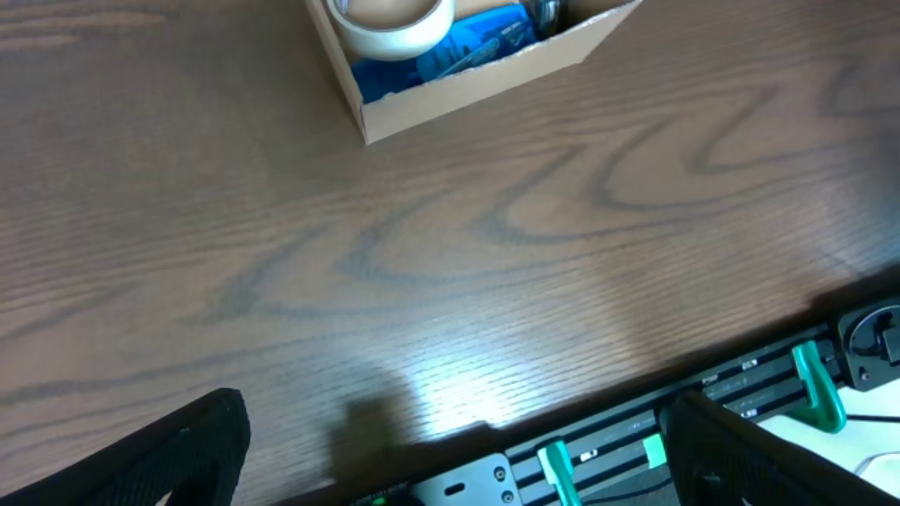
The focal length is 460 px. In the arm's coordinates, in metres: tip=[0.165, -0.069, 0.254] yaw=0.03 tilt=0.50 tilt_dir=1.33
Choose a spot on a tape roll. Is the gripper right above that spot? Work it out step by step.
Tape roll: pixel (391, 44)
Spot straight below the gripper: (402, 307)
Error right in the image ≈ -0.011 m
Error up in the image ≈ 0.184 m
Image right, in the arm's axes = (cos(yaw), sin(yaw)) = (cos(0.03), sin(0.03)) = (1.000, 0.030)
Image up, in the arm's axes = (-sin(yaw), cos(yaw)) = (-0.030, 1.000)
Move = error right × image right + error up × image up = -0.011 × (1.000, 0.030) + 0.184 × (-0.030, 1.000) = (-0.017, 0.184) m
New position = tip + move = (0.165, -0.069) + (-0.017, 0.184) = (0.148, 0.115) m
Distance to move = √((-0.017)² + 0.184²) = 0.185 m
Lined up (within 0.02 m)? 0.185 ≥ 0.02, so no
